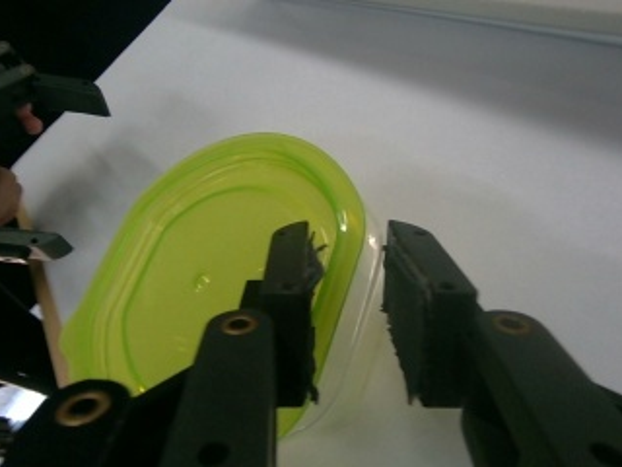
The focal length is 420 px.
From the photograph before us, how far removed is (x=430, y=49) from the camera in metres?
0.209

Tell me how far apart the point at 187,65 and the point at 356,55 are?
6.34 inches

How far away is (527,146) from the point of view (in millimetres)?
161

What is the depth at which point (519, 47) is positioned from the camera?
0.599ft

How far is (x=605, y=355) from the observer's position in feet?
0.395

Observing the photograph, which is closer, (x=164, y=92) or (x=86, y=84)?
(x=86, y=84)

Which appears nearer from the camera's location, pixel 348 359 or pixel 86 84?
pixel 348 359

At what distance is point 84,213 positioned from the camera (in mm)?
307

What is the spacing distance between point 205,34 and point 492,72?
24.7 cm

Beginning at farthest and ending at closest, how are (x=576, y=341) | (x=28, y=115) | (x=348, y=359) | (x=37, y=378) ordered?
(x=37, y=378)
(x=28, y=115)
(x=348, y=359)
(x=576, y=341)

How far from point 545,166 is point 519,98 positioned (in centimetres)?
3.5

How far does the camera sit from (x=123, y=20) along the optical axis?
1085 millimetres

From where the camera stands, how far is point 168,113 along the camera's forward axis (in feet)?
1.026

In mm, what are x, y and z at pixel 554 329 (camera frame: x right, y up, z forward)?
(75, -30, 129)

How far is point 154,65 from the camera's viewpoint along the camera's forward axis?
0.367m

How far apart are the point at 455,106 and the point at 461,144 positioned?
0.86 inches

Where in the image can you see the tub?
(212, 283)

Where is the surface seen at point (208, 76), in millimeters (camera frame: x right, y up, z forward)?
(-74, 114, 307)
